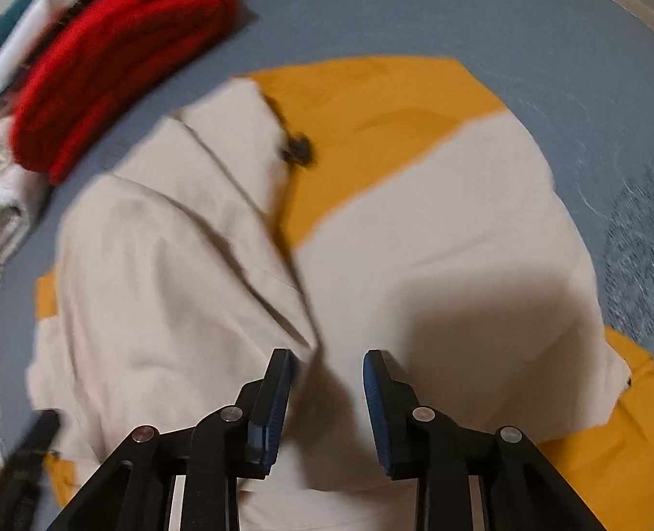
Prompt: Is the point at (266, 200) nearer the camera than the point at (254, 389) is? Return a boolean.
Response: False

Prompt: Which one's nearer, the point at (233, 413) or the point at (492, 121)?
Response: The point at (233, 413)

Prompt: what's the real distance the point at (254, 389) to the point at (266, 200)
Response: ~10.9 cm

